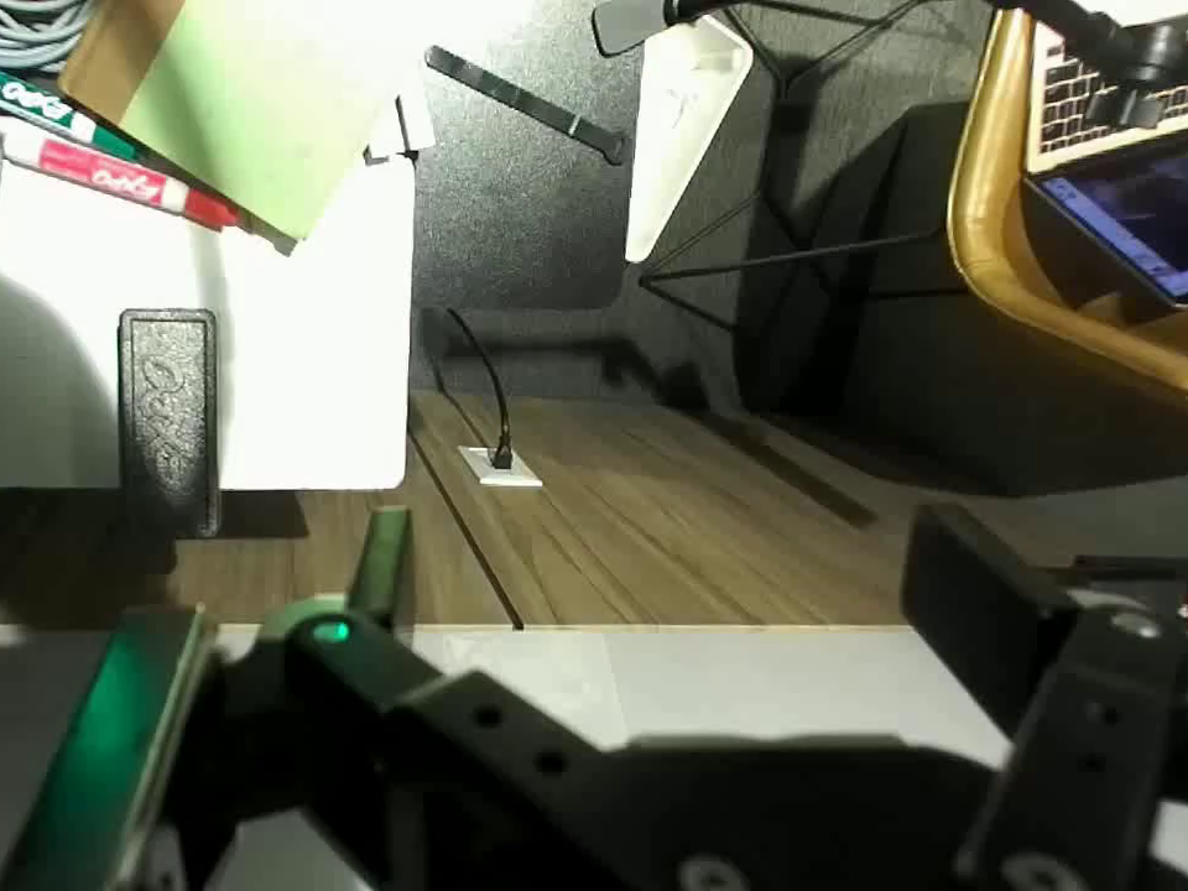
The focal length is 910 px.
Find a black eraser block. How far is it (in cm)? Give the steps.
Position in the image: (168, 415)
Endpoints: (166, 310), (171, 535)
Span in the image = √((171 − 166)² + (535 − 310)²) = 225 px
Real span ≈ 12.4 cm
Distance = focal length × real span ÷ span in the image = 910 × 12.4 ÷ 225 = 50.2 cm
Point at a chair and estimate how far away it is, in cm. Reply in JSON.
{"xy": [973, 210], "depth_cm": 87.1}
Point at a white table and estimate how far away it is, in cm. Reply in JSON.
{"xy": [318, 373], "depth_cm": 52.4}
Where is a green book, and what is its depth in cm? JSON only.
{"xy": [255, 110], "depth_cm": 47.0}
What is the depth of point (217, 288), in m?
0.508
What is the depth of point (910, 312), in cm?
151.3
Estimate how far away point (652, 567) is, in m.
0.916
